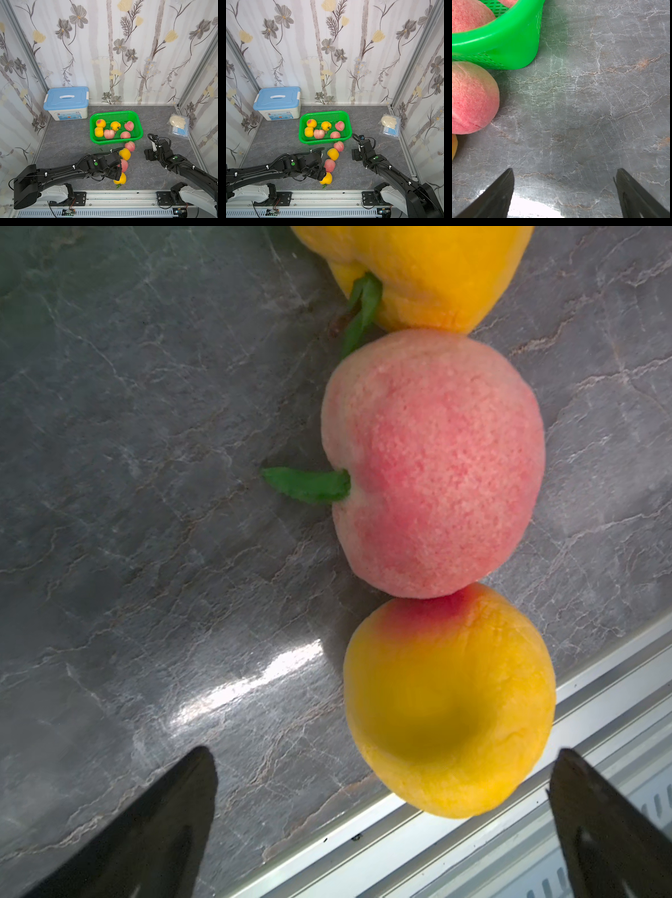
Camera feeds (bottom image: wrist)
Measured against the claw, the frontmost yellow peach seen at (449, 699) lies right.
